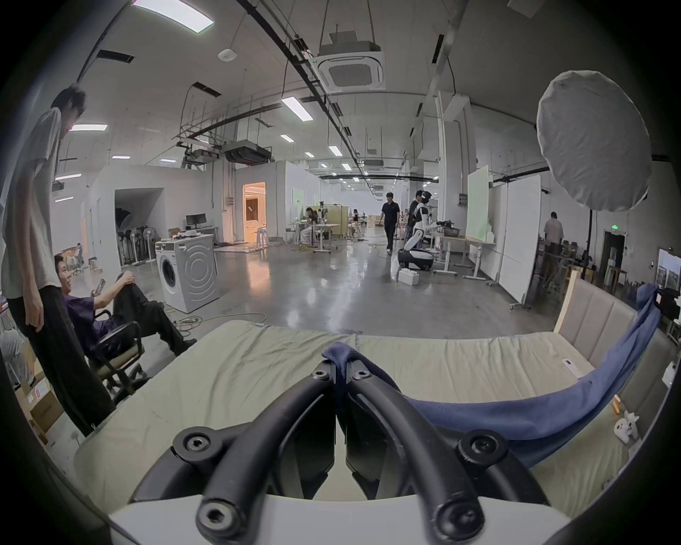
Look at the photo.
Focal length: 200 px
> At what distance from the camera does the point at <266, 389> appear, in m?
approx. 0.572 m
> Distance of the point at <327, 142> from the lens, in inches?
approx. 249.5 in
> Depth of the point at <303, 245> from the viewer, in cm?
approx. 596.3 cm
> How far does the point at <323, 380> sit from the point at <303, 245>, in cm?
approx. 605.3 cm
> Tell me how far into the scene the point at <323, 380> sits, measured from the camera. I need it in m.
approx. 0.083 m
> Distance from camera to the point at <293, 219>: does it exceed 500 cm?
yes
